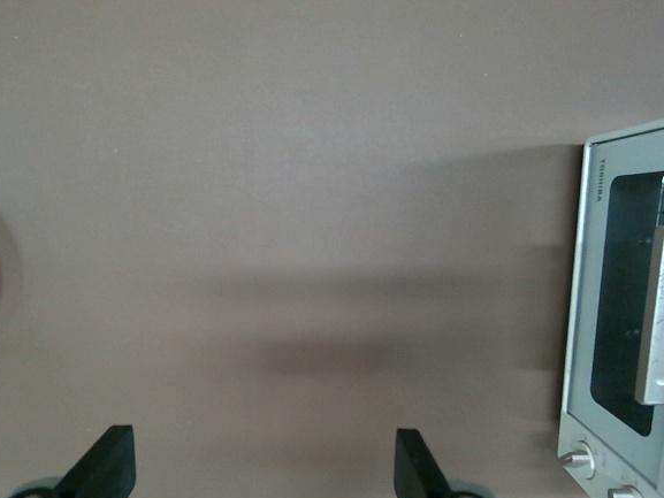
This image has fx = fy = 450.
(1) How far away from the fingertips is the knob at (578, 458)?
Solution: 0.435 meters
